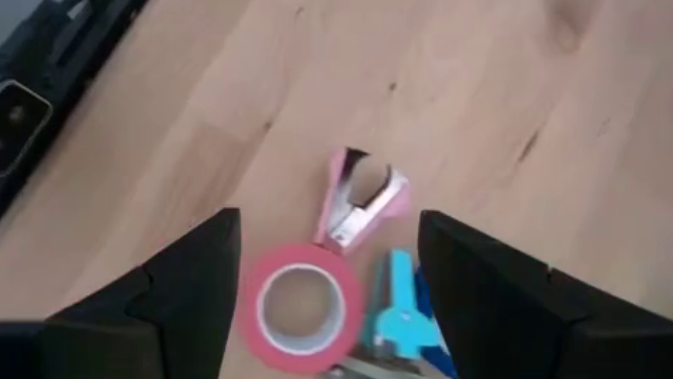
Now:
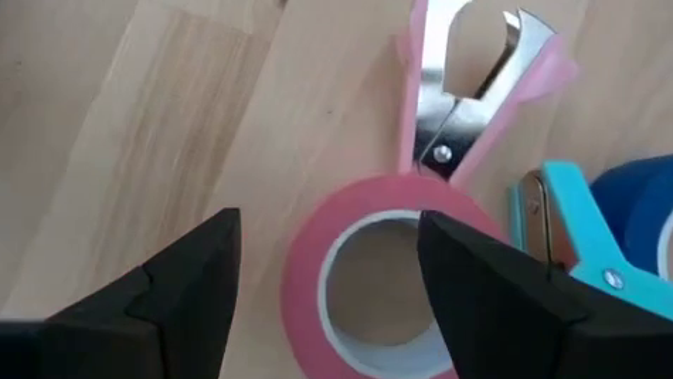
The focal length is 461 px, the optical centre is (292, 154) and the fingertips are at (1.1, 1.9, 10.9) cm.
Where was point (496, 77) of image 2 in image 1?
[375, 199]
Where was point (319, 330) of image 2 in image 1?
[256, 324]
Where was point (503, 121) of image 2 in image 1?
[375, 224]
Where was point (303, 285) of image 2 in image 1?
[250, 299]
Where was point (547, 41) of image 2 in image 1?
[403, 187]
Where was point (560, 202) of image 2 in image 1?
[392, 272]
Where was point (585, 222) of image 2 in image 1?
[403, 284]
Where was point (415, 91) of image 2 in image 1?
[331, 199]
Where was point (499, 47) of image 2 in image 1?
[380, 182]
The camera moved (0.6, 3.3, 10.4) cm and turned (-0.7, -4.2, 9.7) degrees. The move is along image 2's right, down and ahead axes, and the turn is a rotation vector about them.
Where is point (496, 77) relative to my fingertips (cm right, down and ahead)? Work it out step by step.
Match in image 1: (375, 199)
Lens distortion: small
Without the rotation = (375, 199) rotated by (0.7, 4.2, -9.7) degrees = (416, 176)
Parallax in y = 176 − 77 = 99 px
Pixels from centre = 176 − 154 = 22 px
Depth = (focal length × move down − pixels from centre × move ahead) / parallax = (461 × 3.3 − 22 × 10.4) / 99 = (1521.3 − 228.8) / 99 = 1292.5 / 99 = 13.1 cm
Right of the camera = (x − centre x) × depth / focal length = (496 − 292) × 13.1 / 461 = 5.8 cm
Down from the camera = (y − centre y) × depth / focal length = (77 − 154) × 13.1 / 461 = -2.2 cm
From the fingertips = (right, down, depth) − fingertips = (5.8, -2.2, 13.1) − (1.1, 1.9, 10.9) = (4.7, -4.1, 2.2) cm
Between the fingers? no
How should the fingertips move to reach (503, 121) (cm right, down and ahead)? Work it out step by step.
Match in image 1: (375, 224)
Lens distortion: small
Without the rotation = (375, 224) rotated by (0.7, 4.2, -9.7) degrees = (420, 201)
Parallax in x = 420 − 503 = -83 px
Pixels from centre = 420 − 292 = 128 px
Depth = (focal length × move right − pixels from centre × move ahead) / parallax = (461 × 0.6 − 128 × 10.4) / (-83) = (276.6 − 1331.2) / (-83) = -1054.6 / (-83) = 12.7 cm
Right of the camera = (x − centre x) × depth / focal length = (503 − 292) × 12.7 / 461 = 5.8 cm
Down from the camera = (y − centre y) × depth / focal length = (121 − 154) × 12.7 / 461 = -0.9 cm
From the fingertips = (right, down, depth) − fingertips = (5.8, -0.9, 12.7) − (1.1, 1.9, 10.9) = (4.7, -2.8, 1.8) cm
Between the fingers? no
